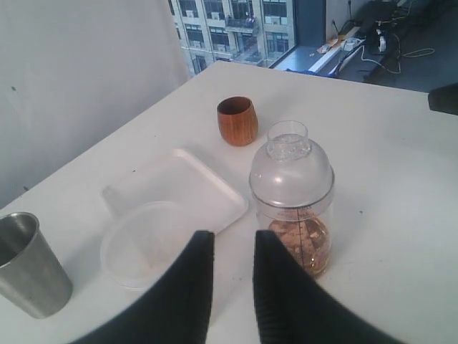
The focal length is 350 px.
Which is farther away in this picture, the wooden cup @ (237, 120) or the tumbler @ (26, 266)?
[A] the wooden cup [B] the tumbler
[A]
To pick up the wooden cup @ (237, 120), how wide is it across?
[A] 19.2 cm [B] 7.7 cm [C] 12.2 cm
[B]
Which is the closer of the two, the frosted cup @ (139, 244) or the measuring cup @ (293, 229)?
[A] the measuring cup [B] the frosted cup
[A]
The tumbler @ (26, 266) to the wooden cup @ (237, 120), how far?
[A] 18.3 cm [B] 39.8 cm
[B]
